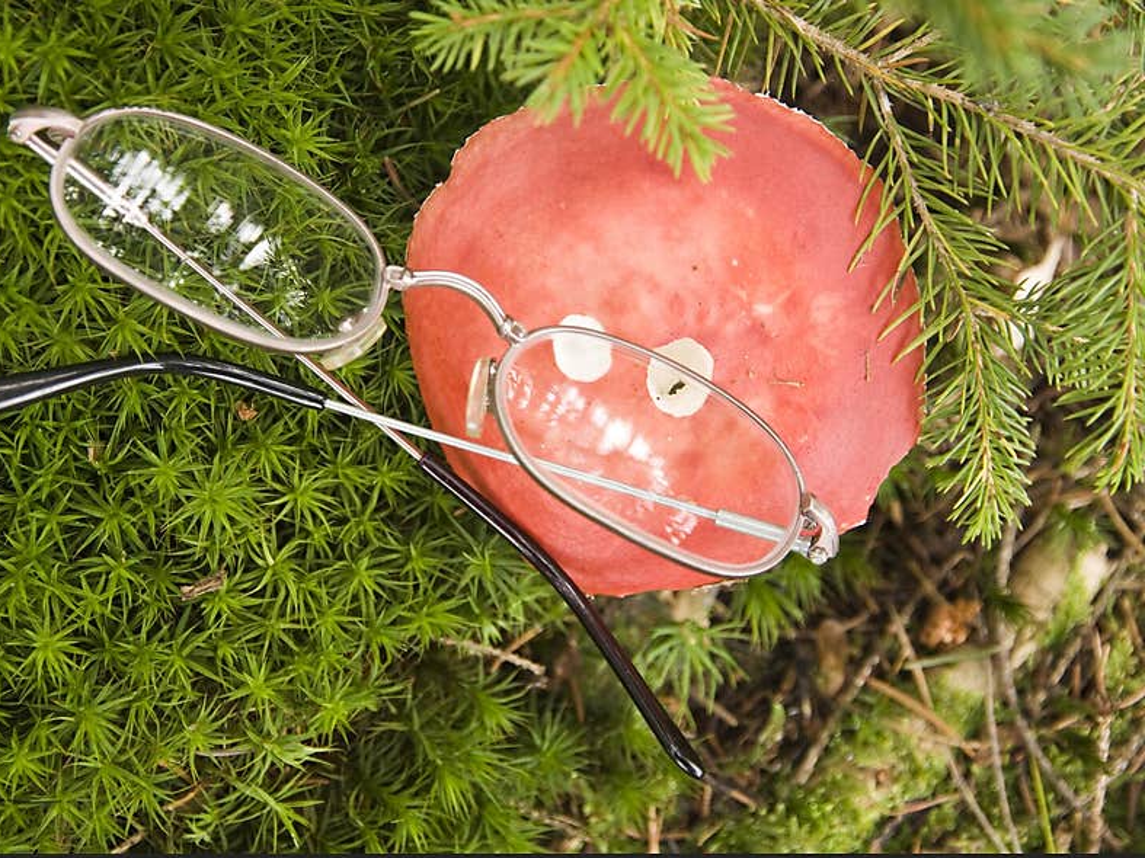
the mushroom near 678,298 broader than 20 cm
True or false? false
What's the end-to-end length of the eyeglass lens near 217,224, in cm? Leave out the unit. 5.0
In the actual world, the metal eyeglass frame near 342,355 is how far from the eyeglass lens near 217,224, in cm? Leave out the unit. 2.7
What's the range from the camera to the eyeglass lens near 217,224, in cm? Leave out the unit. 23.9
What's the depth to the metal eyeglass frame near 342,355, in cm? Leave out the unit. 24.4
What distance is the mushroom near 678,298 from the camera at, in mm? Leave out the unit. 232
